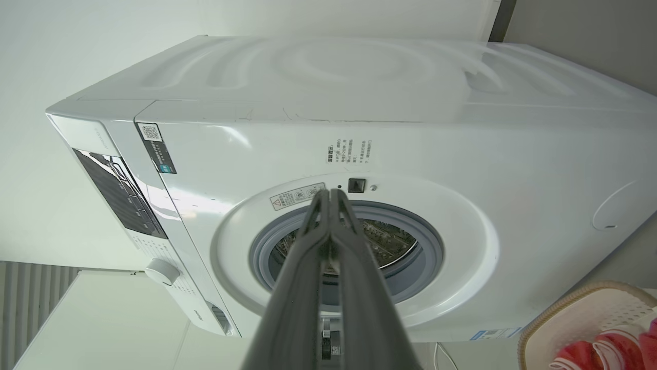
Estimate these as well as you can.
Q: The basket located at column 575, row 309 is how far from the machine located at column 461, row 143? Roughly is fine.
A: Around 36 centimetres.
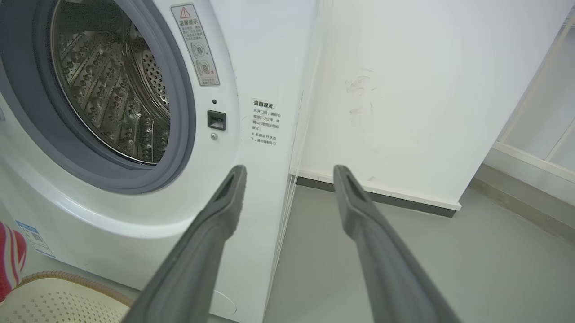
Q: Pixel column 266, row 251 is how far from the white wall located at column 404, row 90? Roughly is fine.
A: Around 71 centimetres.
